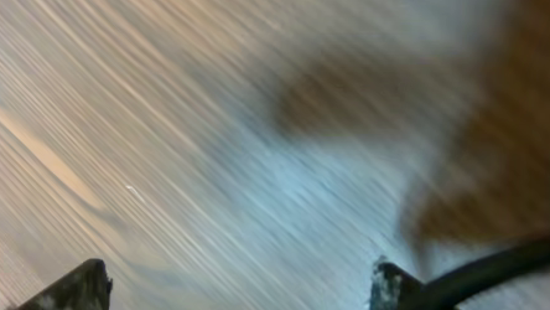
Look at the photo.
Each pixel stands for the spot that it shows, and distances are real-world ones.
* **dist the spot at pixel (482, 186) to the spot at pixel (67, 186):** 17.1 cm
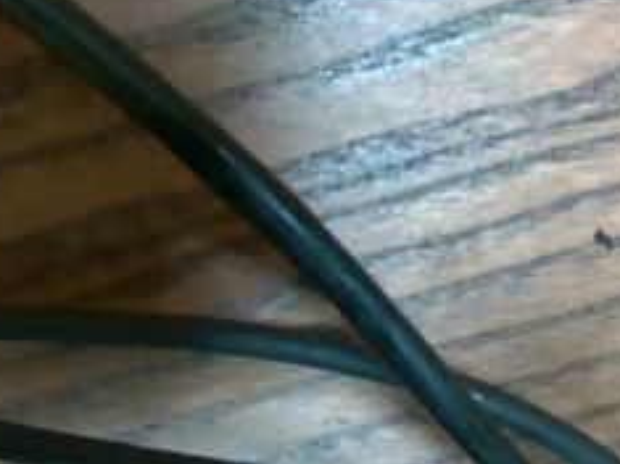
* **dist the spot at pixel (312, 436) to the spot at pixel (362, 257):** 2.4 cm
